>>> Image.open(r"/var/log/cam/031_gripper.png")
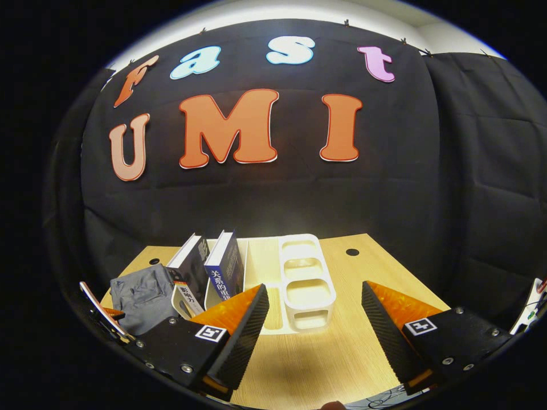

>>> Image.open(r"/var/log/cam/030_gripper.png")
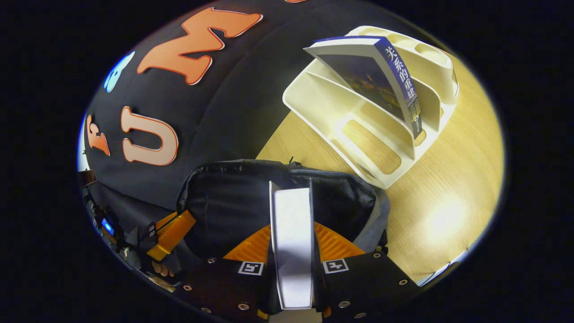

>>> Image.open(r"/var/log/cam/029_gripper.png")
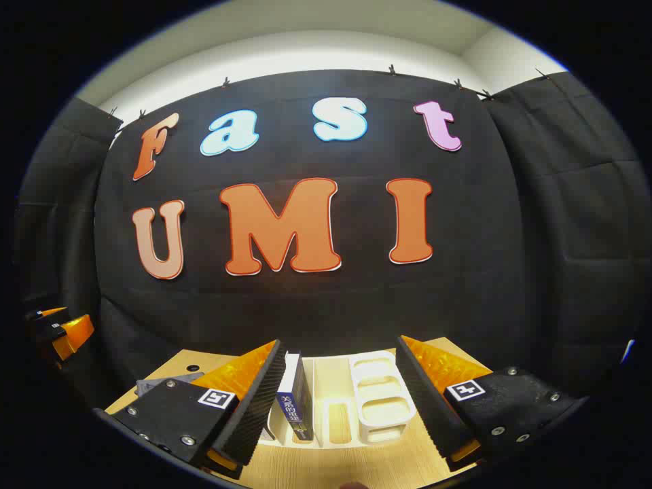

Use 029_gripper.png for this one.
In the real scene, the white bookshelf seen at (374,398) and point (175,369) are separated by 767 millimetres, point to point.
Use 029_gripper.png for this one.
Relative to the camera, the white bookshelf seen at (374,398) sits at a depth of 305 millimetres.
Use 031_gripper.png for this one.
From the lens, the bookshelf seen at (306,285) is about 330 millimetres away.
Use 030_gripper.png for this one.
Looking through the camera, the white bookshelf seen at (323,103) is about 295 millimetres away.
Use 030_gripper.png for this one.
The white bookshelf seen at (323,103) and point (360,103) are 114 millimetres apart.
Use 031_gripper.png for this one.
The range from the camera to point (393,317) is 67 millimetres.
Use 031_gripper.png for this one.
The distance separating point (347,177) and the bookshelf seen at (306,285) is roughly 538 millimetres.
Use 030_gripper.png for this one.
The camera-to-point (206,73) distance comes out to 313 millimetres.
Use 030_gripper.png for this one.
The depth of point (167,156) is 471 millimetres.
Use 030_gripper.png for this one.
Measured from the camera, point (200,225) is 182 millimetres away.
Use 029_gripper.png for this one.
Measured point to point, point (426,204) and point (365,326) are 541 millimetres apart.
